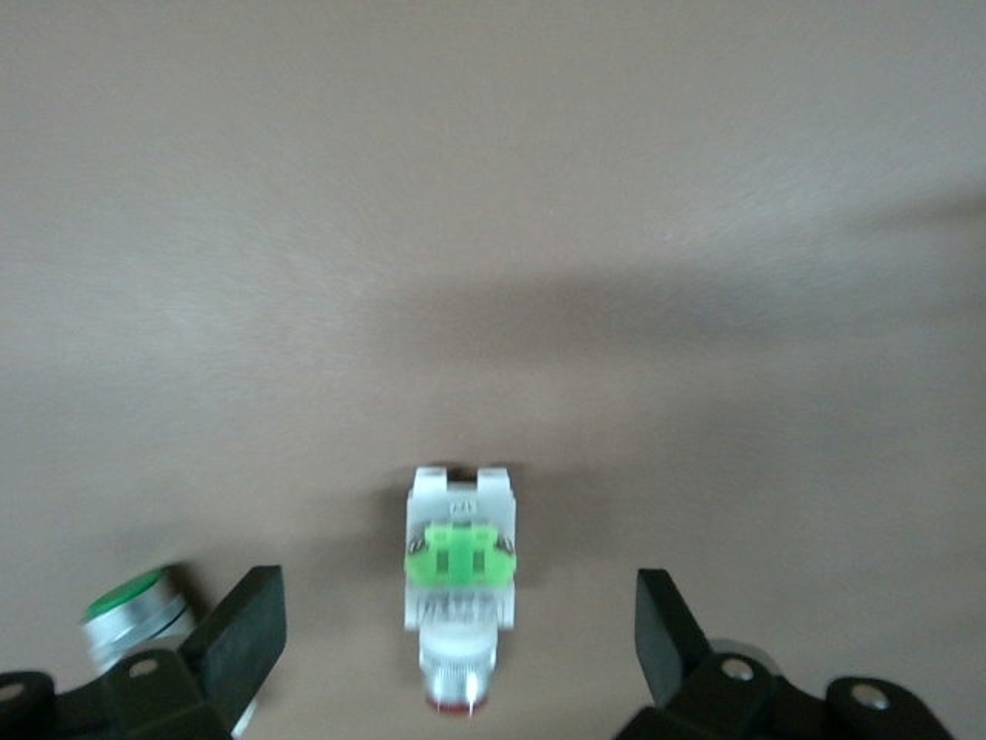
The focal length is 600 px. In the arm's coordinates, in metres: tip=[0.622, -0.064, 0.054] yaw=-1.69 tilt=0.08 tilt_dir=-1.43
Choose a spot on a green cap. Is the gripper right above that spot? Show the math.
Green cap: at (124, 597)
Going straight down, the gripper lands at: (459, 561)
Offset right in the picture ≈ -0.111 m
Offset up in the picture ≈ -0.010 m
Picture right, in the arm's axes = (cos(yaw), sin(yaw)) = (cos(-1.69), sin(-1.69)) = (-0.119, -0.993)
Picture up, in the arm's axes = (-sin(yaw), cos(yaw)) = (0.993, -0.119)
Move = offset right * picture right + offset up * picture up = -0.111 * (-0.119, -0.993) + (-0.010) * (0.993, -0.119) = (0.003, 0.111) m
New position = tip + move = (0.622, -0.064) + (0.003, 0.111) = (0.625, 0.047) m
Distance to move = sqrt(0.003^2 + 0.111^2) = 0.111 m
Lined up (within 0.02 m)? 0.111 >= 0.02, so no
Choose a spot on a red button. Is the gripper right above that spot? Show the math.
Red button: at (455, 574)
Going straight down, the gripper lands at: (459, 561)
Offset right in the picture ≈ -0.002 m
Offset up in the picture ≈ -0.004 m
Picture right, in the arm's axes = (cos(yaw), sin(yaw)) = (cos(-1.69), sin(-1.69)) = (-0.119, -0.993)
Picture up, in the arm's axes = (-sin(yaw), cos(yaw)) = (0.993, -0.119)
Move = offset right * picture right + offset up * picture up = -0.002 * (-0.119, -0.993) + (-0.004) * (0.993, -0.119) = (-0.004, 0.002) m
New position = tip + move = (0.622, -0.064) + (-0.004, 0.002) = (0.618, -0.062) m
Distance to move = sqrt((-0.004)^2 + 0.002^2) = 0.004 m
Lined up (within 0.02 m)? 0.004 < 0.02, so yes
